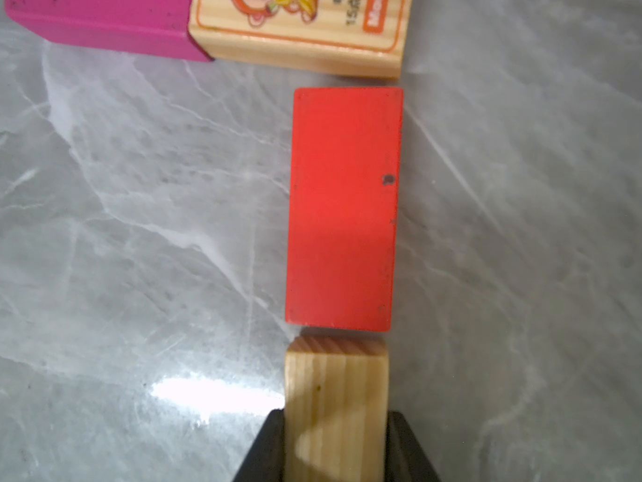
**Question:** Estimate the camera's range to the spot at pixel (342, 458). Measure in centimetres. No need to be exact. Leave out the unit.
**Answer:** 8

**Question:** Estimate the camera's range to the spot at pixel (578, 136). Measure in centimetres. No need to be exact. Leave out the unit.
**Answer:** 9

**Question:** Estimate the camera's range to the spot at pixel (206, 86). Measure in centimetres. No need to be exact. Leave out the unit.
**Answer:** 11

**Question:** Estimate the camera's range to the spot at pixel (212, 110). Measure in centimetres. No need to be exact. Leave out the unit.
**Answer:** 11

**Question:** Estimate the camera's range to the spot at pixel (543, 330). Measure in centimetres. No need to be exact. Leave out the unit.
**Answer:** 9

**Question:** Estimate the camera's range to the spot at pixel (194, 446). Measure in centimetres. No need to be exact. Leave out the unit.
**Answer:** 11

